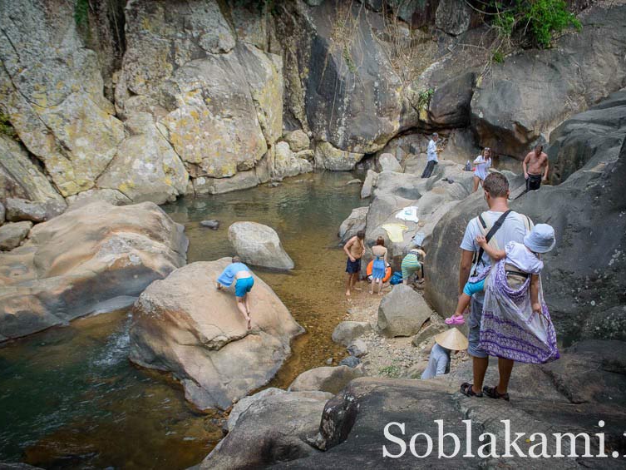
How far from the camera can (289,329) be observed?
765 centimetres

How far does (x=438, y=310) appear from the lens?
7370 mm

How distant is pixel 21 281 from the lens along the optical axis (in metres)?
8.54

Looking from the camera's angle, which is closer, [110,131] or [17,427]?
[17,427]

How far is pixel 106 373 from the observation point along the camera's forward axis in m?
6.86

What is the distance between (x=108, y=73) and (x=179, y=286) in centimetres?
1191

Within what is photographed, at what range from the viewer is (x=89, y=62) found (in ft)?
47.8

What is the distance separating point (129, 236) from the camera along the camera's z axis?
370 inches

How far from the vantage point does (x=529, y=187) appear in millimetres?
7978

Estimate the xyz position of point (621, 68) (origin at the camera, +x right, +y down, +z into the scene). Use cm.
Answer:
(1152, -621, 1661)

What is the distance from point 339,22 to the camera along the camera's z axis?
19299 millimetres

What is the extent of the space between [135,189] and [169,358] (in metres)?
9.60

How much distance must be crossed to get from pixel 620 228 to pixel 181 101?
48.3 feet

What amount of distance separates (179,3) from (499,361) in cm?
1677

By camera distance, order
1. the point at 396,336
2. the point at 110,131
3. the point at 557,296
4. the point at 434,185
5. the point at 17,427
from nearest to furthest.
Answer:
1. the point at 557,296
2. the point at 17,427
3. the point at 396,336
4. the point at 434,185
5. the point at 110,131

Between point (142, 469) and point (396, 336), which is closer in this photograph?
point (142, 469)

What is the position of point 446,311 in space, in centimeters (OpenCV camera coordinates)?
(211, 120, 704)

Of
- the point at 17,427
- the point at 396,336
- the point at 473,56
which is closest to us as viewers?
the point at 17,427

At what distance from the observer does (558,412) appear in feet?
9.83

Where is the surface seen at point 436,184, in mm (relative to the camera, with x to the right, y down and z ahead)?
(3377, -1390, 12274)

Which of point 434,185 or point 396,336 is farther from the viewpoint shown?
point 434,185

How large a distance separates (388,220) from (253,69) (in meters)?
10.4

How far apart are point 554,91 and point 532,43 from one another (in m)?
2.46
